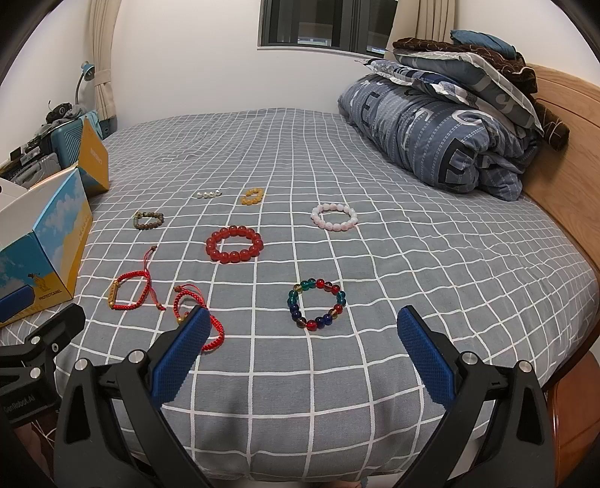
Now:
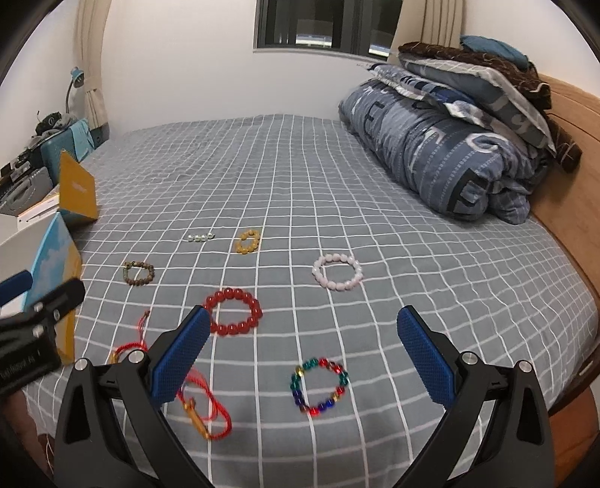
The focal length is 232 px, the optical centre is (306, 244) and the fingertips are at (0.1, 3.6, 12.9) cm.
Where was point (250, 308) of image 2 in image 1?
[252, 242]
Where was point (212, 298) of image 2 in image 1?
[217, 233]
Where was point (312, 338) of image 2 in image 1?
[310, 264]
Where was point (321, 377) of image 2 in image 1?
[319, 297]
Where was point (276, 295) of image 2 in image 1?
[277, 233]
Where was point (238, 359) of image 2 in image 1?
[238, 281]
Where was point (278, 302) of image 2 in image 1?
[279, 237]
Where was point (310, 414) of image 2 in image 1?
[307, 328]
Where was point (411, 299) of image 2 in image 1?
[404, 240]
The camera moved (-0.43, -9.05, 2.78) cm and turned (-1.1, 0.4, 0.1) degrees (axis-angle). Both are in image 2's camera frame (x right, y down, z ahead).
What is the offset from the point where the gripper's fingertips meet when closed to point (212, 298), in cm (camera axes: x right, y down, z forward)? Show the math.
In image 1: (217, 233)
Lens distortion: too large to triangulate
Depth by eye ≈ 28.0 cm
Right of the camera ≈ -12.4 cm
Down from the camera ≈ 7.0 cm
Offset = (right, down, depth) − fingertips = (-12.4, 7.0, 28.0) − (0.1, 3.6, 12.9) = (-12.5, 3.4, 15.1) cm
Between the fingers? no
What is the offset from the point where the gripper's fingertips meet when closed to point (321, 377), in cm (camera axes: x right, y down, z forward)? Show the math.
In image 1: (319, 297)
Lens distortion: too large to triangulate
Depth by eye ≈ 21.7 cm
Right of the camera ≈ 1.6 cm
Down from the camera ≈ 14.1 cm
Offset = (right, down, depth) − fingertips = (1.6, 14.1, 21.7) − (0.1, 3.6, 12.9) = (1.5, 10.5, 8.8) cm
Between the fingers? no
